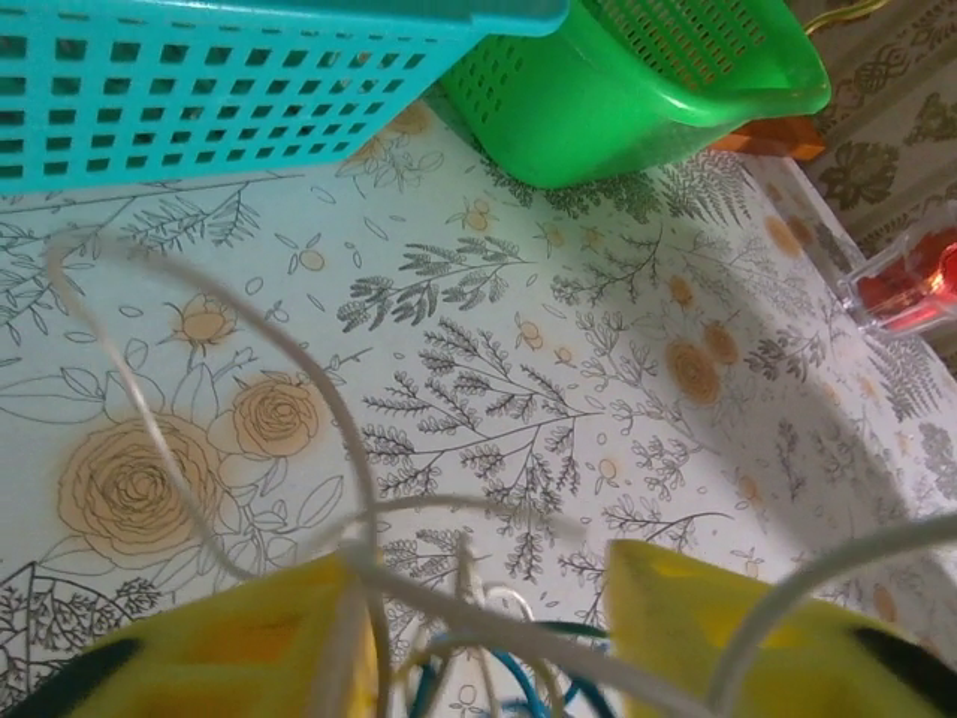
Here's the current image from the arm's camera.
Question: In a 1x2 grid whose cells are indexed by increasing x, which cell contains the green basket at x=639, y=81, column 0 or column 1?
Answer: column 1

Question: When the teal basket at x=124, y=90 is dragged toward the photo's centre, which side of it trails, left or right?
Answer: left

